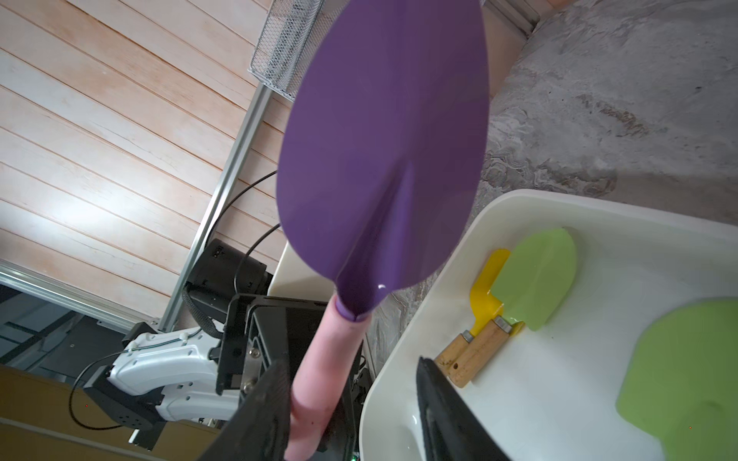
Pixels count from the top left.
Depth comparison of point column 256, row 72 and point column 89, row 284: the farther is point column 89, row 284.
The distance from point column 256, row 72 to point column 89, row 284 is 624 millimeters.
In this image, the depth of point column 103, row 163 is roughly 563 millimeters.
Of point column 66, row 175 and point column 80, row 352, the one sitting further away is point column 80, row 352.
